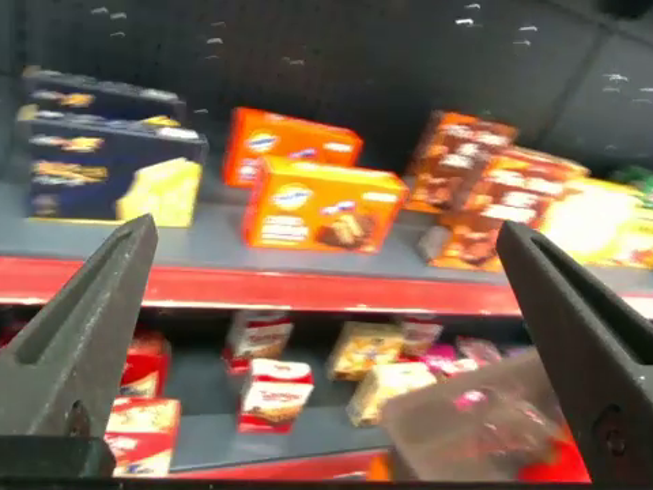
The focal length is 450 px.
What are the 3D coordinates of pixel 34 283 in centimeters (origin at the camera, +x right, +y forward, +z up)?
(-25.4, 37.3, -3.4)

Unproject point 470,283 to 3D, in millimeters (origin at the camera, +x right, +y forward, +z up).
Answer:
(186, 598, -51)

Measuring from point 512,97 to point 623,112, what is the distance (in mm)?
268

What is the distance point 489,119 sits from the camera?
31.31 inches

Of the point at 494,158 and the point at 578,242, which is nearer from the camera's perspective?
the point at 494,158

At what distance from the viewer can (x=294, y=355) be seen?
91.5 centimetres

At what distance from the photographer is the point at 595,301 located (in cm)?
9.8

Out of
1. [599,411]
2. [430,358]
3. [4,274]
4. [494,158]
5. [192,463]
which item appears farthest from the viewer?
[430,358]

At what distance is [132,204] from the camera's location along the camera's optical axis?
44.2 centimetres

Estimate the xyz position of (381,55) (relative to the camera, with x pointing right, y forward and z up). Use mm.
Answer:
(80, 667, 281)

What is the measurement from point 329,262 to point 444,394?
19.5 centimetres

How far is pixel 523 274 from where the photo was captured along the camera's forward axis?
11.6cm

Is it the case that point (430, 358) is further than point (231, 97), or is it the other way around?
point (430, 358)

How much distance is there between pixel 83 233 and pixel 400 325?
0.622m

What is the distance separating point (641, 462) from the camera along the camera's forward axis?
0.077 metres

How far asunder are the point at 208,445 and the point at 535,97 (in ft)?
2.656

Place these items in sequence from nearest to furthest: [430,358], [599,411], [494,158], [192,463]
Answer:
[599,411]
[494,158]
[192,463]
[430,358]

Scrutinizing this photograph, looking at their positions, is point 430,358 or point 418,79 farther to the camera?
point 430,358

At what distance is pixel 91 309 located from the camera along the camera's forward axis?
85 mm

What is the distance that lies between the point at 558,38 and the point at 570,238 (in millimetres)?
325

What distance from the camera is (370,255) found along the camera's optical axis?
565 mm

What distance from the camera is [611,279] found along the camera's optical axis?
759 mm

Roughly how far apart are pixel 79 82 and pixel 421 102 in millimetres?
500
